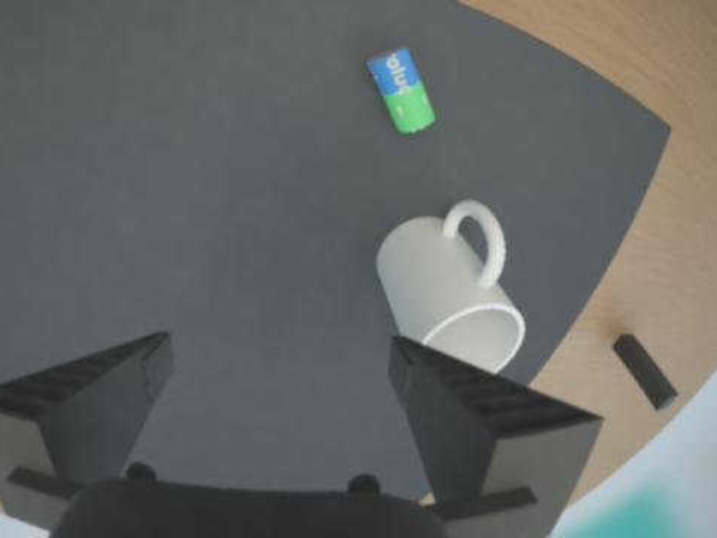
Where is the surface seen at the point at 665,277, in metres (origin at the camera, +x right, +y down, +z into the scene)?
(1.568, 0.040, 1.490)

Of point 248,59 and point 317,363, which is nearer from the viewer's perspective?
point 248,59

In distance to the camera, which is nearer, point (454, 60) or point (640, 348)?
point (454, 60)

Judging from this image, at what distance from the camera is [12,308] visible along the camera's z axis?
262 mm

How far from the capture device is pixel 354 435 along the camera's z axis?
1.502 ft

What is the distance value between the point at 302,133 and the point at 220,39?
0.273ft

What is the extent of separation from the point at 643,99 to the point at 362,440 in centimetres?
133.8

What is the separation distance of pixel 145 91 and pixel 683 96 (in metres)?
1.65

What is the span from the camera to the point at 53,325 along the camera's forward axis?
11.13 inches

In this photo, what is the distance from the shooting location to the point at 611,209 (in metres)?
0.32

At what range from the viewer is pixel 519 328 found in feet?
0.74

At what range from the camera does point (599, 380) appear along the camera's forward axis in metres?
1.89

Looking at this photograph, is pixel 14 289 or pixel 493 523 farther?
pixel 14 289

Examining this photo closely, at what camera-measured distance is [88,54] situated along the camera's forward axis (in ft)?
0.57

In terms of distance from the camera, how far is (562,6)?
75.8 centimetres

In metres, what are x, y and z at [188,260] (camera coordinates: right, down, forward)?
(-0.132, -0.007, 0.275)

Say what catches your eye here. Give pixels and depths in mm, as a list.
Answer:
- mug (451, 287): 222 mm
- battery (402, 88): 208 mm

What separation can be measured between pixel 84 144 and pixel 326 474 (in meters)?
0.53
